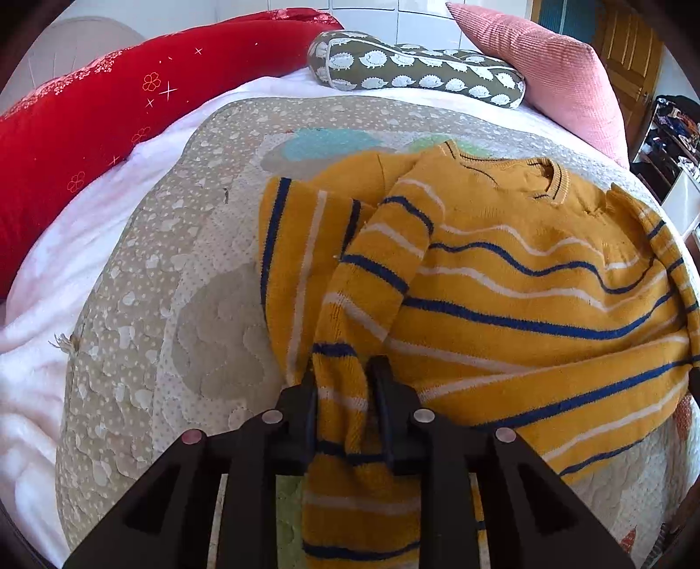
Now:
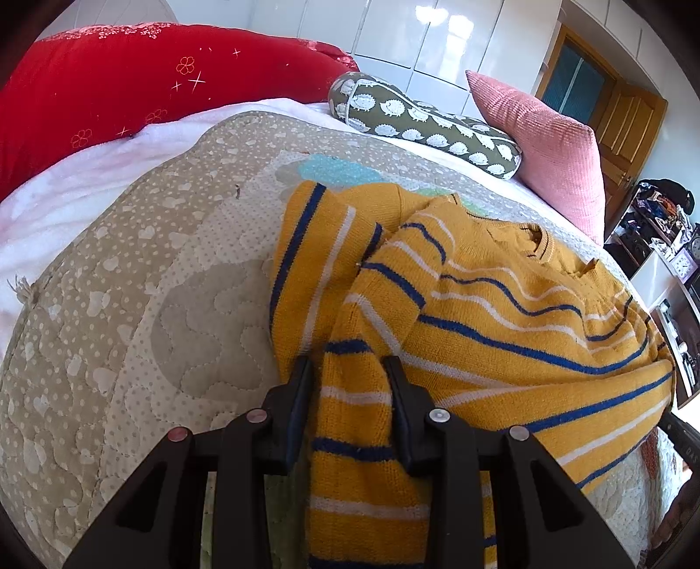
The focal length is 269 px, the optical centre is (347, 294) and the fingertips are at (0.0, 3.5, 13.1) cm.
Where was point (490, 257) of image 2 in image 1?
[488, 213]
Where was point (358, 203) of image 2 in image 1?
[334, 183]
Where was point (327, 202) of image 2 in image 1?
[296, 193]
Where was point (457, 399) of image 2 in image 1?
[446, 389]
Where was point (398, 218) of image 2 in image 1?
[381, 187]
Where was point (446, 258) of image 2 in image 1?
[435, 227]
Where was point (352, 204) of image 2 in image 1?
[326, 187]
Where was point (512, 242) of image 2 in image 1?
[520, 183]
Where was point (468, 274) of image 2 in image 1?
[462, 237]
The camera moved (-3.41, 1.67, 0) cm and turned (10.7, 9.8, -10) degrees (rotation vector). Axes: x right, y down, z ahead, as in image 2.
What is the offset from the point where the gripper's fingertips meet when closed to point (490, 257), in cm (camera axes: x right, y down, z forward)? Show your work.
Same point in image 1: (488, 213)
Lens distortion: large, but it has little effect on this depth
With the camera's turn undone = (488, 213) rotated by (-10.7, -9.8, 10) degrees = (437, 288)
Shift in x = 437 - 490 = -53 px
Pixels from centre = 437 - 347 = 90 px
Depth = (focal length * move right - pixels from centre * move ahead) / shift = (269 * (-3.41) - 90 * 0) / (-53) = (-917.29 - 0) / (-53) = -917.29 / (-53) = 17.3 cm
Right of the camera ~ 10.3 cm
Down from the camera ~ -2.7 cm
Offset = (right, down, depth) - fingertips = (10.3, -2.7, 17.3) - (0.0, 3.5, 13.1) = (10.3, -6.2, 4.2) cm
Between the fingers? no
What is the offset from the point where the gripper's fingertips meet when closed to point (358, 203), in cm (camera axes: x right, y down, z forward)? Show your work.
Same point in image 1: (334, 183)
Lens distortion: small
With the camera's turn undone = (334, 183) rotated by (-10.7, -9.8, 10) degrees = (304, 232)
Shift in x = 304 - 358 = -54 px
Pixels from centre = 304 - 347 = -43 px
Depth = (focal length * move right - pixels from centre * move ahead) / shift = (269 * (-3.41) - (-43) * 0) / (-54) = (-917.29 - 0) / (-54) = -917.29 / (-54) = 17.0 cm
Right of the camera ~ 0.8 cm
Down from the camera ~ -6.0 cm
Offset = (right, down, depth) - fingertips = (0.8, -6.0, 17.0) - (0.0, 3.5, 13.1) = (0.8, -9.5, 3.9) cm
Between the fingers? no
